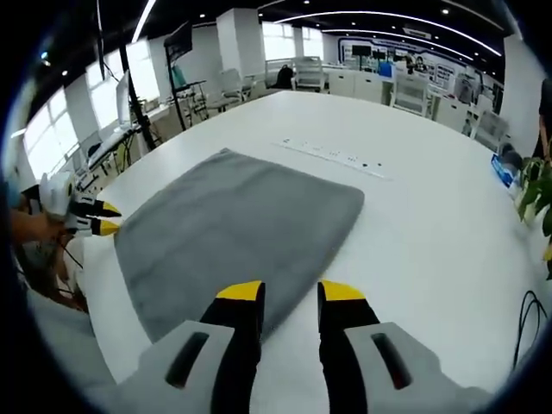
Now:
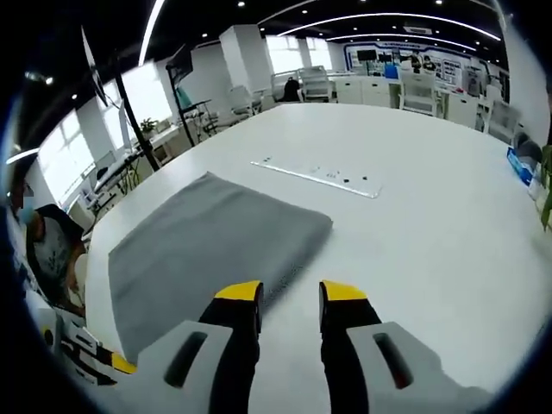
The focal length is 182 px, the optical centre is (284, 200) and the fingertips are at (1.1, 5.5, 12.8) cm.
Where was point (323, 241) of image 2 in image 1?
[357, 217]
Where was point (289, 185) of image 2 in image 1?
[315, 165]
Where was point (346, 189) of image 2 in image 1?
[366, 171]
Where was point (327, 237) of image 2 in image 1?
[359, 213]
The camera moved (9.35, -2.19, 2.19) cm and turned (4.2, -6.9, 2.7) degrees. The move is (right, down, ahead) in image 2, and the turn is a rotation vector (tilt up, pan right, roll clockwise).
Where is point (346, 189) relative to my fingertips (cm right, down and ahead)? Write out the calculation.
Same point in image 1: (366, 171)
Lens distortion: too large to triangulate
Depth ~ 28.4 cm
Right of the camera ~ 10.1 cm
Down from the camera ~ -1.8 cm
Offset = (right, down, depth) - fingertips = (10.1, -1.8, 28.4) - (1.1, 5.5, 12.8) = (9.0, -7.3, 15.6) cm
Between the fingers? no
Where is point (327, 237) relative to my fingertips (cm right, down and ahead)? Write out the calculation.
Same point in image 1: (359, 213)
Lens distortion: too large to triangulate
Depth ~ 22.1 cm
Right of the camera ~ 5.4 cm
Down from the camera ~ 4.7 cm
Offset = (right, down, depth) - fingertips = (5.4, 4.7, 22.1) - (1.1, 5.5, 12.8) = (4.3, -0.8, 9.3) cm
Between the fingers? no
